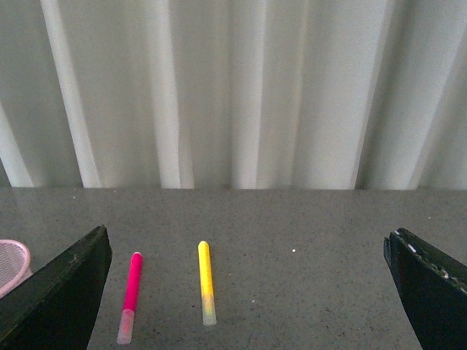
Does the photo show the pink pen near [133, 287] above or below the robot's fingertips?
below
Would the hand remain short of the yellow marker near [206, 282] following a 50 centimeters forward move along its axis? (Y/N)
N
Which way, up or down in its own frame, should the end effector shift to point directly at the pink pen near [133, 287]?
down
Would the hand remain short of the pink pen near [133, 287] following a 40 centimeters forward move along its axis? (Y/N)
N
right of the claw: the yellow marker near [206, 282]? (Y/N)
N
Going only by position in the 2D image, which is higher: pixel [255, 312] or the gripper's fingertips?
the gripper's fingertips
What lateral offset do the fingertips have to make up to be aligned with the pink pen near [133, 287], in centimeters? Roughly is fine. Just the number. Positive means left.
11
